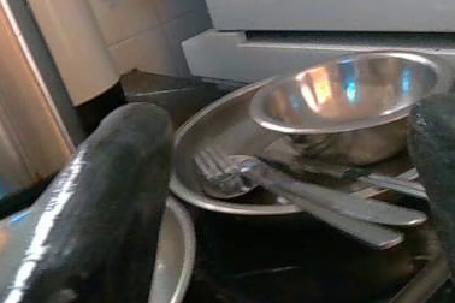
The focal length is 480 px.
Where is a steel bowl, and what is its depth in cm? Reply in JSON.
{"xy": [343, 108], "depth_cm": 32.1}
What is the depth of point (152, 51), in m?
0.68
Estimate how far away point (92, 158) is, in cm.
7.0
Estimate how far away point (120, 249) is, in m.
0.06
